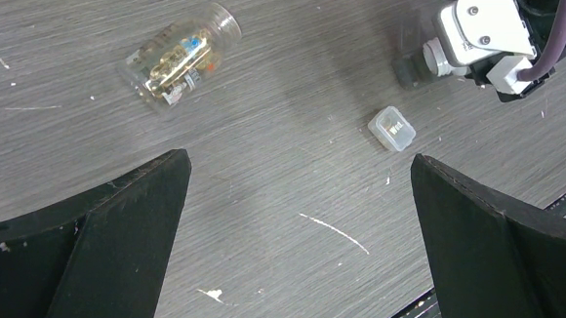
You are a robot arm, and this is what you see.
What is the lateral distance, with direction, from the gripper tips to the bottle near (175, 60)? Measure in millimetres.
95 millimetres to the left
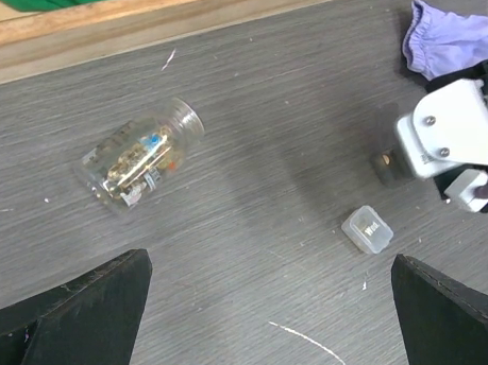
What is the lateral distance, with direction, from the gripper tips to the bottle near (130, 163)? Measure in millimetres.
101 millimetres to the left
